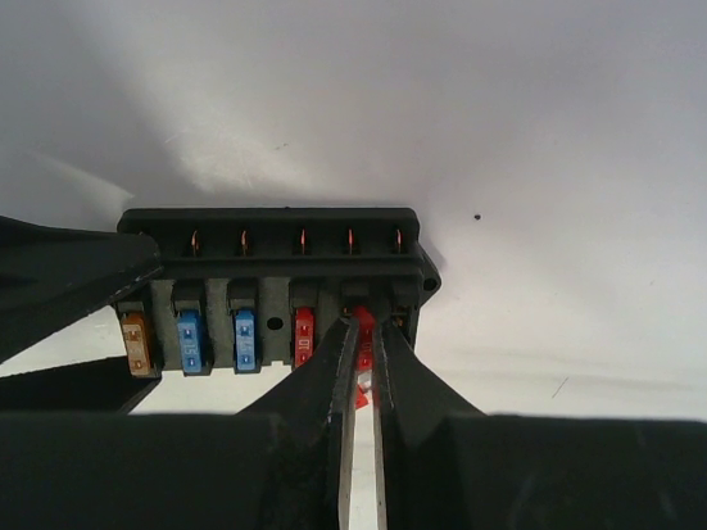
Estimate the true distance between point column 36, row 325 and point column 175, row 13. Estimated: 0.084 m.
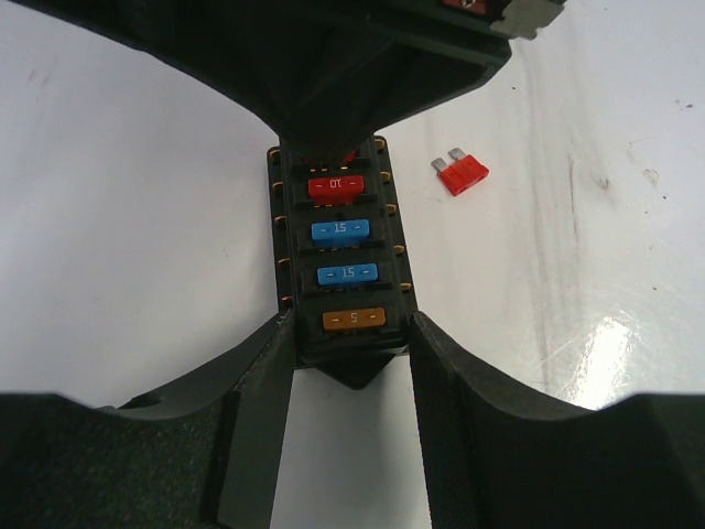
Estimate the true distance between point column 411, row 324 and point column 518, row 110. Estimated: 0.125 m.
